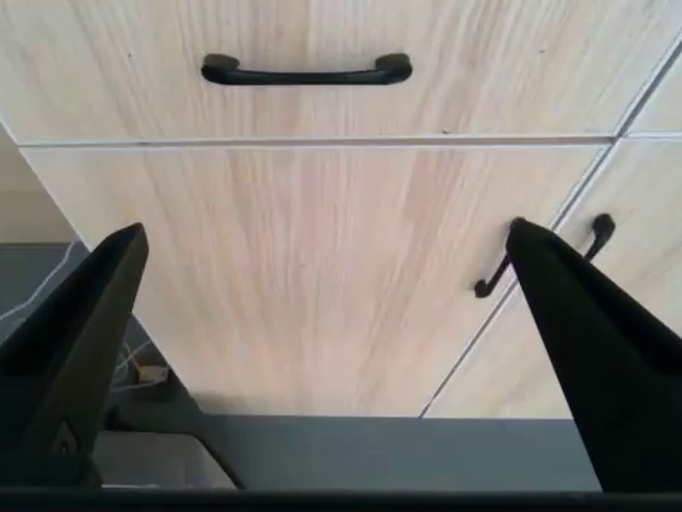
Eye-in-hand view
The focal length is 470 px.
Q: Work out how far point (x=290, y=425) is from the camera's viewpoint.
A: 1.019 metres.
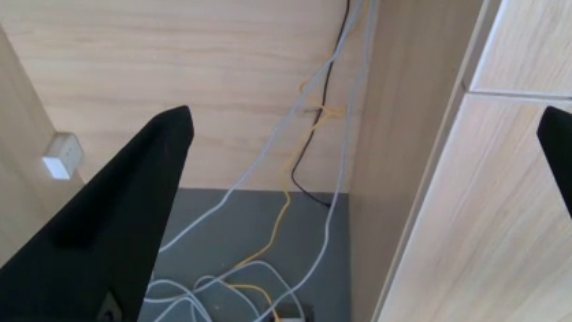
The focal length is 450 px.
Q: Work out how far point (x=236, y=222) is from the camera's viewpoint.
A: 1.247 metres.
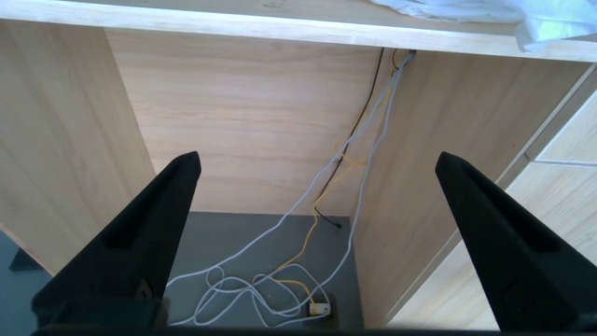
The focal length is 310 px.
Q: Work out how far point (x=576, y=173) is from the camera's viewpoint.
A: 0.421 metres.
